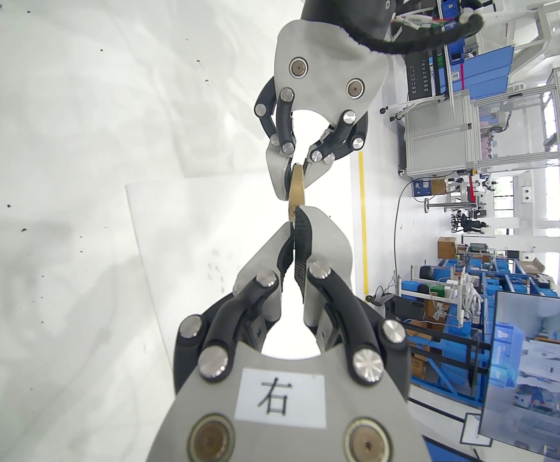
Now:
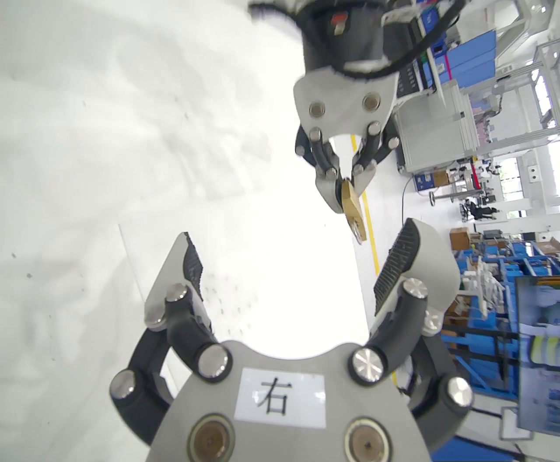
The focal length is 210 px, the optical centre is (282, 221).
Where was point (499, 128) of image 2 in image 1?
[501, 145]
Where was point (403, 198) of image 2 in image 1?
[399, 202]
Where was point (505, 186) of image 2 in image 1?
[497, 203]
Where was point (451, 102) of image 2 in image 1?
[461, 112]
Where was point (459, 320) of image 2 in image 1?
[435, 325]
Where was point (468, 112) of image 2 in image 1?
[476, 124]
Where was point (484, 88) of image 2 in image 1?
[494, 102]
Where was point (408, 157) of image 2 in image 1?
[410, 161]
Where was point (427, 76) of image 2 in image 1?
[441, 82]
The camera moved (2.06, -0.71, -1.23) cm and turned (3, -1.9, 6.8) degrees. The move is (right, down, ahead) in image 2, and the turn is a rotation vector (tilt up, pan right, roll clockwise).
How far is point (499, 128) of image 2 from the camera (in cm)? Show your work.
Match in image 1: (501, 145)
Lens distortion: too large to triangulate
Depth ~ 239.2 cm
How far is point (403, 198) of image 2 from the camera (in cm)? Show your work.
Match in image 1: (399, 202)
Lens distortion: small
Without the rotation = (399, 202) rotated by (-3, 1.9, -6.8) degrees = (405, 198)
Parallax in x = 405 - 403 = 2 px, too small to triangulate
Depth ~ 295.7 cm
